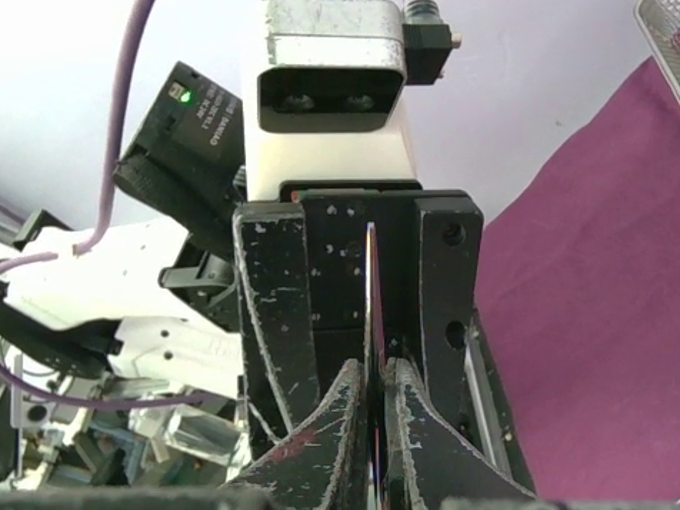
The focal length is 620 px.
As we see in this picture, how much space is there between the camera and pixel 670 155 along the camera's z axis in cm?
53.1

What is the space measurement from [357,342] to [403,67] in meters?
0.087

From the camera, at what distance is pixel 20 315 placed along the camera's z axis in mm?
473

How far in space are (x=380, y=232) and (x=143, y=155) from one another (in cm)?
11.6

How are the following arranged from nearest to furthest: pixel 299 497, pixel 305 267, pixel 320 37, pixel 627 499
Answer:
1. pixel 299 497
2. pixel 320 37
3. pixel 305 267
4. pixel 627 499

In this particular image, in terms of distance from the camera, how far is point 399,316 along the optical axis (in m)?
0.206

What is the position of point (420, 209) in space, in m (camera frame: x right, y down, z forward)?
(0.026, -0.014, 0.195)

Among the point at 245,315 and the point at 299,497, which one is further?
the point at 245,315

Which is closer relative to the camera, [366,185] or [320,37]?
[320,37]

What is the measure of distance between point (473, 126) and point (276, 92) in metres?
0.590

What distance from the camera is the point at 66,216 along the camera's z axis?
2.669ft

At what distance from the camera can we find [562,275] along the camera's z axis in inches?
22.99

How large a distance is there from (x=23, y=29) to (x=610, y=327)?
2.102 ft

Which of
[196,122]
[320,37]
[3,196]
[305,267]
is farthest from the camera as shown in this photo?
[3,196]

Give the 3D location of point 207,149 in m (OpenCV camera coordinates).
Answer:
(-0.054, -0.043, 0.264)

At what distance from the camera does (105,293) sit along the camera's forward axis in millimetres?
420

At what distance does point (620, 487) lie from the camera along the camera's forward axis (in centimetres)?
42.0

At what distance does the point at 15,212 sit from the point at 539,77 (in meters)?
0.660

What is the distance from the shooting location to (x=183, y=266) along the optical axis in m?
0.371

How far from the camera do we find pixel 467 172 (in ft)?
2.537

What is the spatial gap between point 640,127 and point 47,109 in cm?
63.3

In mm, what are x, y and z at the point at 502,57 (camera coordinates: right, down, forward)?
(182, -220, 686)

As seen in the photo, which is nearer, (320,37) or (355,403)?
(355,403)
